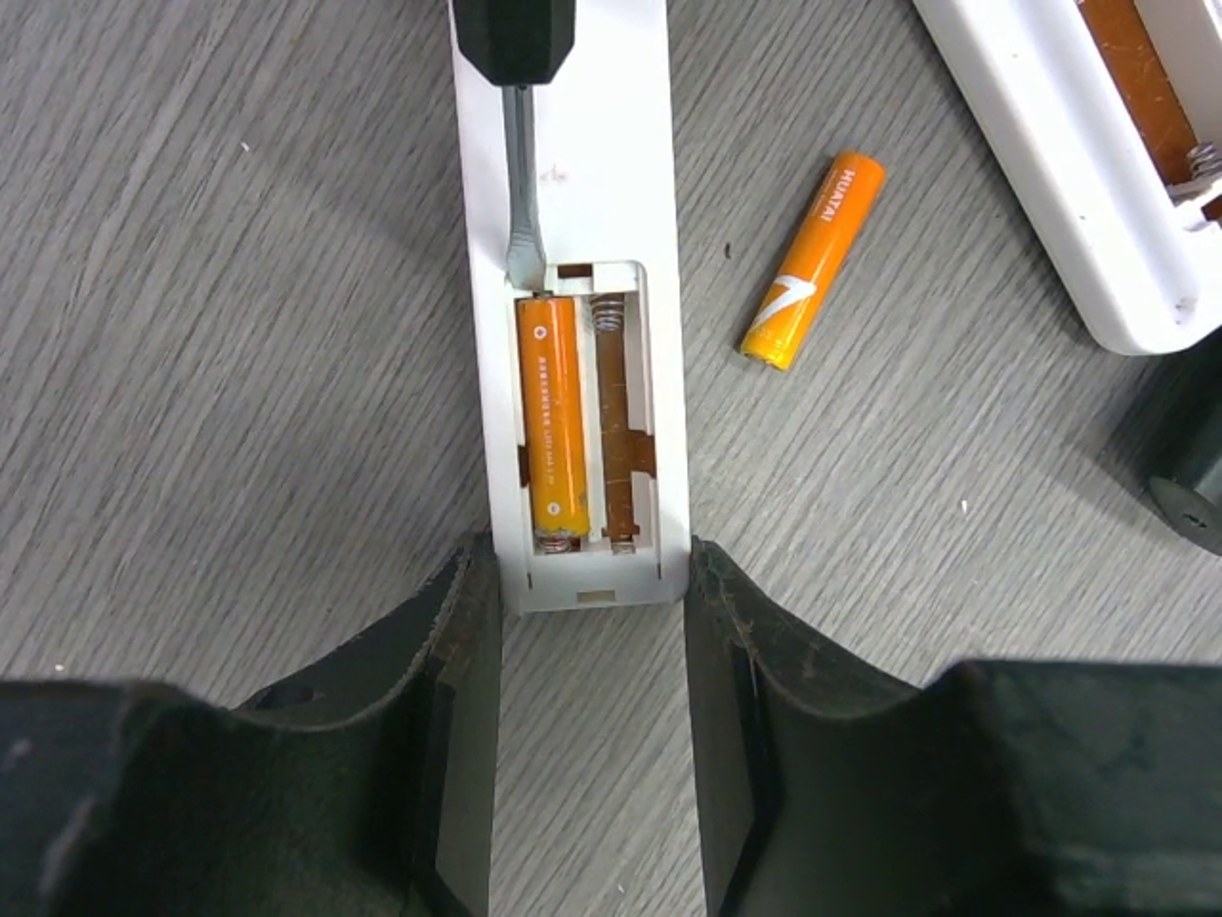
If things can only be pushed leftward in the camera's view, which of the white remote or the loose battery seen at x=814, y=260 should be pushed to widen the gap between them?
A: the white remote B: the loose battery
A
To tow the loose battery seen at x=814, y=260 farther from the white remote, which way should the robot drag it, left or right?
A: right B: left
A
